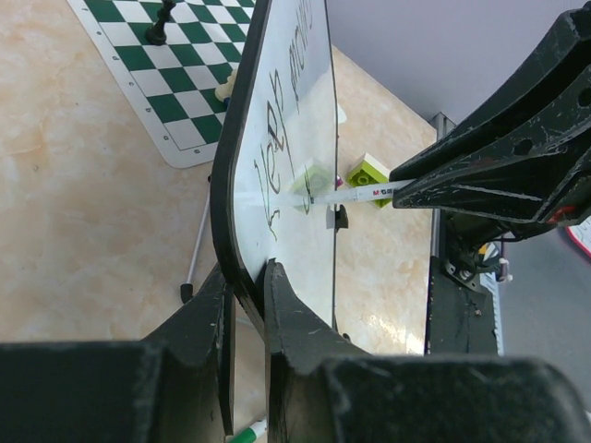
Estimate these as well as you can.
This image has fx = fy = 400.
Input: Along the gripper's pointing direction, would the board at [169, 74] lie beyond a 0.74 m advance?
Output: nope
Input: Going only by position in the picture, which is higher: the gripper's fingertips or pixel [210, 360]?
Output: the gripper's fingertips
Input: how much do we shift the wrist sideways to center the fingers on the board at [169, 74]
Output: left 3.7 in
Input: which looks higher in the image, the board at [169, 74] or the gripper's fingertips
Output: the board at [169, 74]
